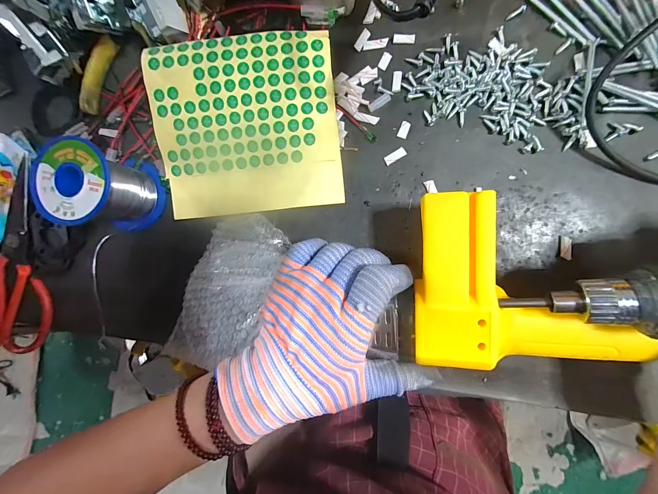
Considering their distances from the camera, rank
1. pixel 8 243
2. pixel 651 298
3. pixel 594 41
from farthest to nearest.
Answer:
pixel 8 243, pixel 594 41, pixel 651 298

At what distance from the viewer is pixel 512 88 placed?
0.222 m

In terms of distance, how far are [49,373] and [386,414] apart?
1.675 metres

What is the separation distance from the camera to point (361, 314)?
0.165 meters

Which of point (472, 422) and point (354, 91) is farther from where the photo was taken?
point (472, 422)

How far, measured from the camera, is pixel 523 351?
0.603 ft

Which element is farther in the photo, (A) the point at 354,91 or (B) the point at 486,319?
(A) the point at 354,91

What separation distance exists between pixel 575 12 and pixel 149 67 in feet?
1.103

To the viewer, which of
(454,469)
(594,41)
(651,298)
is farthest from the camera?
(454,469)

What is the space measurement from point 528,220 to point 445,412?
22.3cm

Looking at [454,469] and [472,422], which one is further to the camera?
[472,422]

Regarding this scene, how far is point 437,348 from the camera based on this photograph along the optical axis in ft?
0.598

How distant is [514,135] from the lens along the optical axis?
224mm

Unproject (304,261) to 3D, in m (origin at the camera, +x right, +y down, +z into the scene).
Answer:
(-0.017, 0.011, 0.203)

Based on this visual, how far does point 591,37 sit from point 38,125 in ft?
1.648

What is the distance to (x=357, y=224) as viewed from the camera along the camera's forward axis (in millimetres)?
239

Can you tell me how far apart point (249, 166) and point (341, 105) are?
0.094 meters

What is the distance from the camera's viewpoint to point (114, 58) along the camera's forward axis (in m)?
0.274

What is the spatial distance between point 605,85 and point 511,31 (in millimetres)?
80

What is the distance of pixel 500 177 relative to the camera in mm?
227

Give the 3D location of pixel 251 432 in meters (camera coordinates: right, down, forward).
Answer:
(-0.048, 0.116, 0.178)

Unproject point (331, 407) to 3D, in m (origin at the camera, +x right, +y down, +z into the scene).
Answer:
(0.002, 0.102, 0.181)

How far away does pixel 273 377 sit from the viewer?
0.180 m
